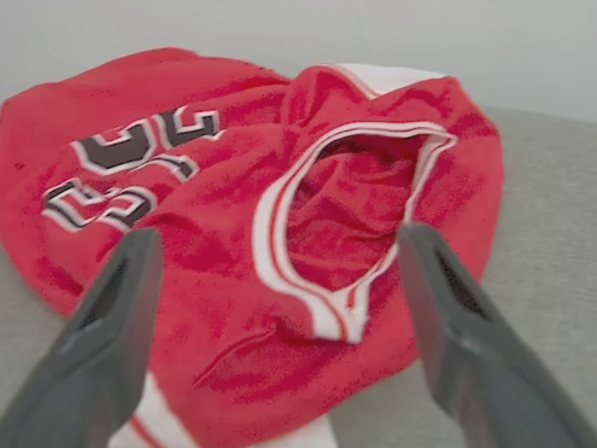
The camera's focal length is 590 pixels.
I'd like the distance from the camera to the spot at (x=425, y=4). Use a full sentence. The camera is separated from the spot at (x=425, y=4) by 549 millimetres.
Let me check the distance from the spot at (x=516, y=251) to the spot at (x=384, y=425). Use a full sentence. The estimated distance from the spot at (x=384, y=425) to the spot at (x=516, y=251) is 127 millimetres.
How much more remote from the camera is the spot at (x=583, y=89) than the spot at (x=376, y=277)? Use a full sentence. From the camera, the spot at (x=583, y=89) is more distant than the spot at (x=376, y=277) by 319 millimetres.
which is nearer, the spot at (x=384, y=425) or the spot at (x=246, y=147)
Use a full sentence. Between the spot at (x=384, y=425) and the spot at (x=246, y=147), the one closer to the camera is the spot at (x=384, y=425).
